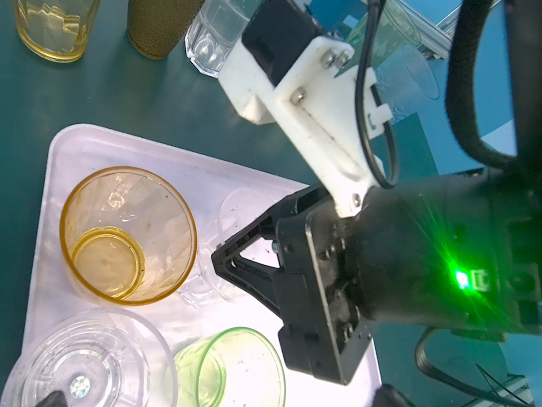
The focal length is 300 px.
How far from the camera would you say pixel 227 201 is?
33.5 cm

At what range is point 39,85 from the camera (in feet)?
0.809

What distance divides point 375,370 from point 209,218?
0.895ft

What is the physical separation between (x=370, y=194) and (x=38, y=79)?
0.958 ft

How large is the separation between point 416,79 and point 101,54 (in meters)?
0.384

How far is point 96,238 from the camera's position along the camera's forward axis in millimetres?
229

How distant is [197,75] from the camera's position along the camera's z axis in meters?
0.376

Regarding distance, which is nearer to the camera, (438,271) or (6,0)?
(438,271)

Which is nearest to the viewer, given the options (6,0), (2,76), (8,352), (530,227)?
(530,227)

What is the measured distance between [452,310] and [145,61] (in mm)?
351

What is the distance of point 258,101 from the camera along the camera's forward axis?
0.139 meters

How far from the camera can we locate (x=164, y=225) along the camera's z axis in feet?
0.713

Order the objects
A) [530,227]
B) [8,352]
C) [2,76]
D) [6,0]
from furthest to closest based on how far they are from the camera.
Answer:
[6,0]
[2,76]
[8,352]
[530,227]

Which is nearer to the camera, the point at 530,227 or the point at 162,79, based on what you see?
the point at 530,227

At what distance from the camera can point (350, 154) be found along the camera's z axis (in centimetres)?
14.7

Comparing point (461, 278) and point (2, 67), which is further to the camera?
point (2, 67)

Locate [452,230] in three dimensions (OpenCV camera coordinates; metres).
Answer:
(0.064, 0.010, 0.121)

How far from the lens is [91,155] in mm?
251

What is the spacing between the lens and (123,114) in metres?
0.291

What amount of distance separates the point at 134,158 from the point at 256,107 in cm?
18.9

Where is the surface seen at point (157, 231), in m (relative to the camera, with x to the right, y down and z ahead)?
(-0.092, 0.022, 0.226)

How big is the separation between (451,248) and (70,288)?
0.782 ft

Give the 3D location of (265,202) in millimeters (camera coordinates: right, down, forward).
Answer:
(-10, 1, 372)
